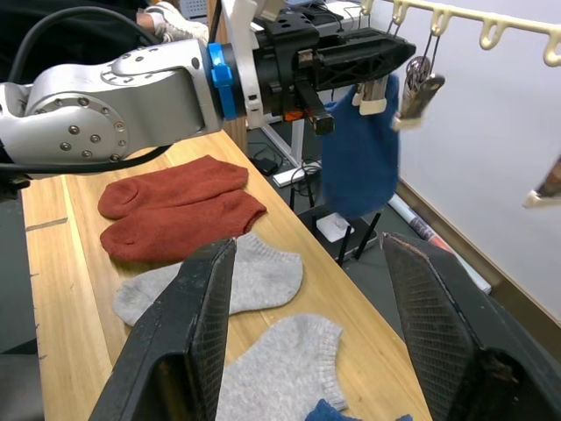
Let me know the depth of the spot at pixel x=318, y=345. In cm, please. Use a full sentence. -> The z-distance from the camera to the spot at pixel x=318, y=345 is 31 centimeters.
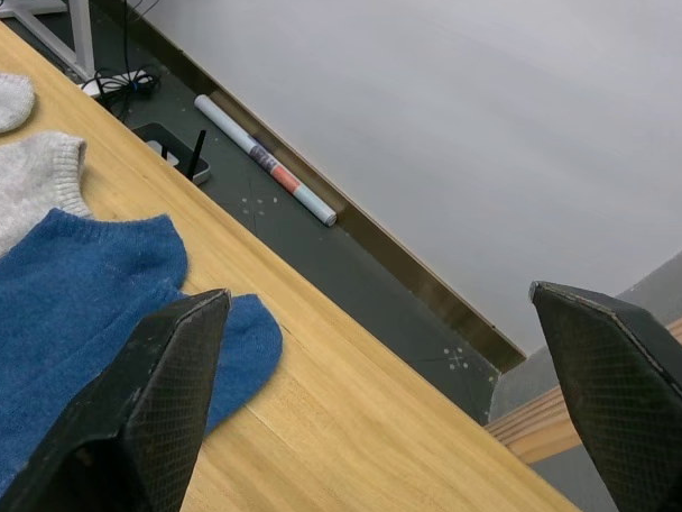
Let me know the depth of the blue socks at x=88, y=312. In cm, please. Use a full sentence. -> The z-distance from the camera to the blue socks at x=88, y=312 is 25 centimeters.
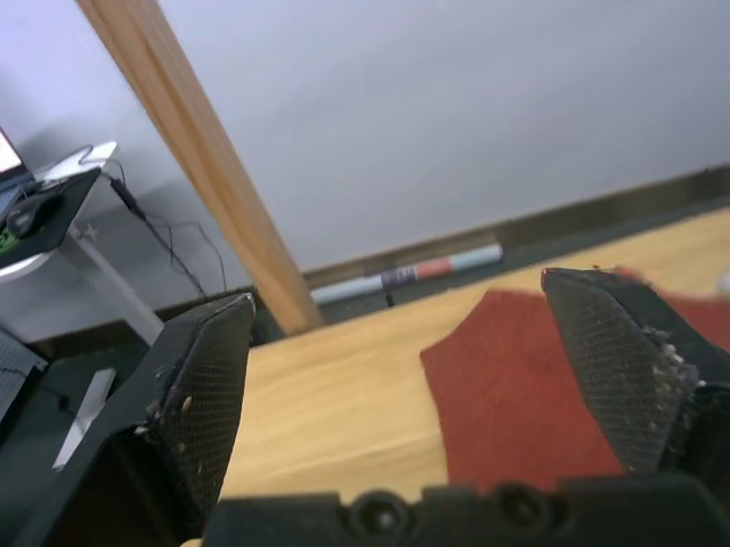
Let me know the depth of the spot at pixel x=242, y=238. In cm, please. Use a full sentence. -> The z-distance from the camera to the spot at pixel x=242, y=238 is 31 centimeters.
